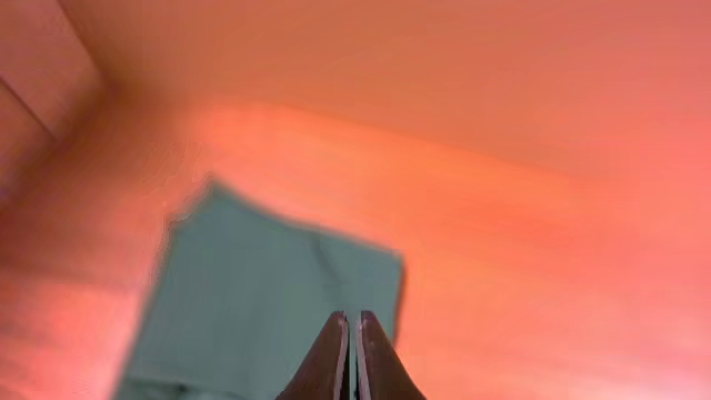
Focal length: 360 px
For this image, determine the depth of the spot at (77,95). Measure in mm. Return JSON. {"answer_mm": 466}
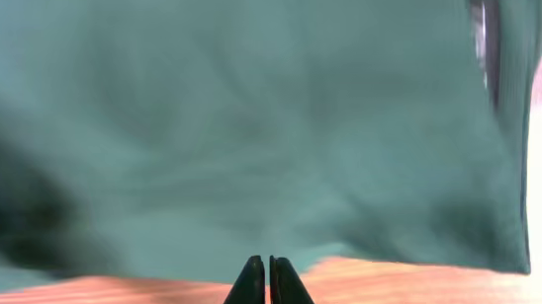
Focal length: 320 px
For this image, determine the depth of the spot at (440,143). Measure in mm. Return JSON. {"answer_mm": 153}
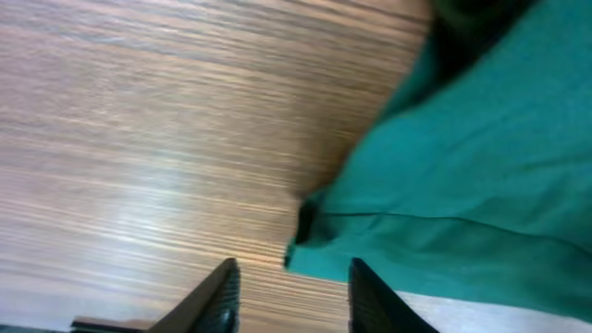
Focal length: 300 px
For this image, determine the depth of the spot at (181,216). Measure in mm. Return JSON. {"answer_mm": 151}
